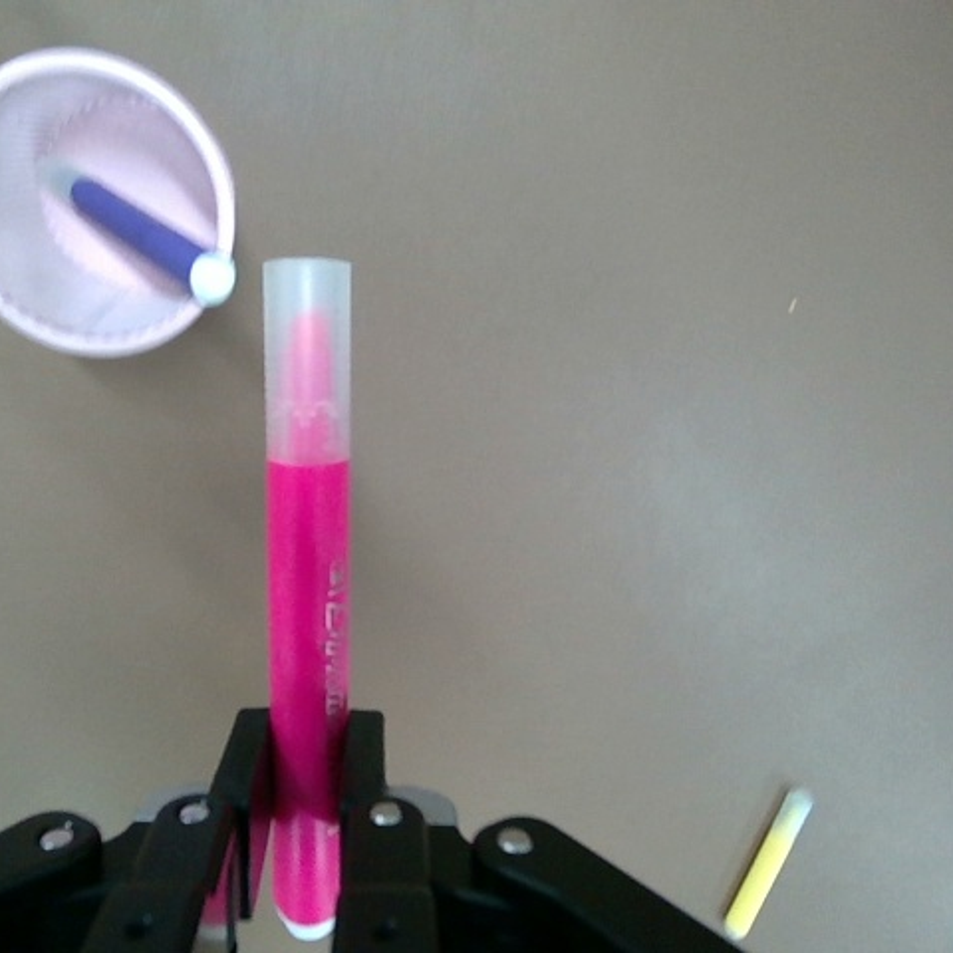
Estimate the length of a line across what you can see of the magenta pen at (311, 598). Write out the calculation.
Real size ≈ 1.4 cm
Opposite edges: (269, 598), (348, 598)
Apparent size = 348 − 269 = 79 px
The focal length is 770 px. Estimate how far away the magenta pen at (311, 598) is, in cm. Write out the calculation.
Depth = focal length × real size / apparent size = 770 × 1.4 / 79 = 13.6 cm
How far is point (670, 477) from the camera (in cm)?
41.5
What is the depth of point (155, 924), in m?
0.087
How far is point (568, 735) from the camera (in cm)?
47.9
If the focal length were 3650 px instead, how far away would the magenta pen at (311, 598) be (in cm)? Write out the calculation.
Depth = focal length × real size / apparent size = 3650 × 1.4 / 79 = 64.7 cm
